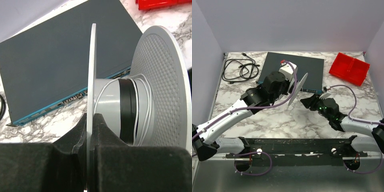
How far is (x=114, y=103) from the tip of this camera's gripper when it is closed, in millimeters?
25

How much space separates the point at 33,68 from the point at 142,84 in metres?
0.400

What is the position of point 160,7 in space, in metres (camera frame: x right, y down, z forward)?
(0.214, -0.292, 0.509)

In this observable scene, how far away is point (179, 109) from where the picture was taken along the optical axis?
11.1 cm

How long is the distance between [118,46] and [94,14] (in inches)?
5.82

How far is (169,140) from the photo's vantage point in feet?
0.402

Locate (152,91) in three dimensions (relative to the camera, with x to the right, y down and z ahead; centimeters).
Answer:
(5.6, -0.4, 15.4)

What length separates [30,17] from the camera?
0.586 m

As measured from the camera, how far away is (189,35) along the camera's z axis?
0.470 m

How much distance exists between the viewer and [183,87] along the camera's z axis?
0.106 m

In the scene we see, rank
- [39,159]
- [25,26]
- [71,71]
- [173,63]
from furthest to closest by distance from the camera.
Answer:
[25,26] → [71,71] → [173,63] → [39,159]

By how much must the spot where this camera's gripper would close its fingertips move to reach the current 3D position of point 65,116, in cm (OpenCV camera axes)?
(-8.7, 4.0, 31.0)

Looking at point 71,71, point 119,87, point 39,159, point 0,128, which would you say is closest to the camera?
point 39,159

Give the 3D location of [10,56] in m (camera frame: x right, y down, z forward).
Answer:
(-0.275, -0.128, 0.509)

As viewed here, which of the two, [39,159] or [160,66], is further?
[160,66]

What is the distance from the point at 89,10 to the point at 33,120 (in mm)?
393

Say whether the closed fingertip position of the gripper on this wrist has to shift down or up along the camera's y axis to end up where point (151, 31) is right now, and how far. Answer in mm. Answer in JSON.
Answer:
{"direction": "up", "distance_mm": 87}

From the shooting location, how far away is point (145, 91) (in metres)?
0.158

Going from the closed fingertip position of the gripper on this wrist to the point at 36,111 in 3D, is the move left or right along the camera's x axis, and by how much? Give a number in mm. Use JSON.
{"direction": "left", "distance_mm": 162}

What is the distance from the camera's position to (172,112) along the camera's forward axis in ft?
0.396

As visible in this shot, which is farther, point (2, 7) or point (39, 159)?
point (2, 7)

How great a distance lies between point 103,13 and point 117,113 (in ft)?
1.462

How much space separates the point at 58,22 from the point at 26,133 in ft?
1.194

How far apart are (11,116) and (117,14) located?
0.436 metres

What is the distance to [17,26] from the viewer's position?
0.587m

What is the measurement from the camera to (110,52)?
1.475 feet

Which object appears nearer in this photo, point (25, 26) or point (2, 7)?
point (2, 7)
